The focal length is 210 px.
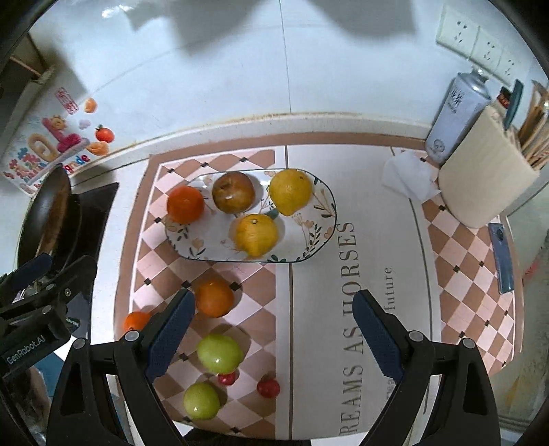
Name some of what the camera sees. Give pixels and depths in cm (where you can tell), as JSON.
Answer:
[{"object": "floral oval plate", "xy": [322, 240], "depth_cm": 29.2}, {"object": "brown apple", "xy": [233, 196], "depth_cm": 29.6}, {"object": "crumpled tissue", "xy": [408, 178], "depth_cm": 32.9}, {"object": "spray can", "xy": [458, 113]}, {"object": "paper-wrapped holder", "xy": [487, 181]}]

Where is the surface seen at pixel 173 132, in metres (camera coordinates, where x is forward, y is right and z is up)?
(0.400, -0.226, 0.226)

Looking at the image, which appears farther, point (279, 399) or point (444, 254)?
point (444, 254)

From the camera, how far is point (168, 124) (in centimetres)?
37.6

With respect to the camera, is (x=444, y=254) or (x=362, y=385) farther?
(x=444, y=254)

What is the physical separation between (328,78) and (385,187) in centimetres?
22.3

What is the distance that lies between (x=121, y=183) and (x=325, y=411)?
63.8 cm

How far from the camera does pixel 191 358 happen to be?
270 mm

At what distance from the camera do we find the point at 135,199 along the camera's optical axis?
0.40 m

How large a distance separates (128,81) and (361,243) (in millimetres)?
510

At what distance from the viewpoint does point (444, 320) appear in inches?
9.47

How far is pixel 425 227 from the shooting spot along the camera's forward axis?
30.4 centimetres

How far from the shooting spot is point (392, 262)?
292 millimetres

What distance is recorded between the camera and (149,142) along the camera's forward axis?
1.334ft

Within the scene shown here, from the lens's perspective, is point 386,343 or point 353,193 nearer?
point 386,343

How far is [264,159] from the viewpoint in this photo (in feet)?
1.28

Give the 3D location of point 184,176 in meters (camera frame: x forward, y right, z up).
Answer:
(0.401, -0.184, 0.117)

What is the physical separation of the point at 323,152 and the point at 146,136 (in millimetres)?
401
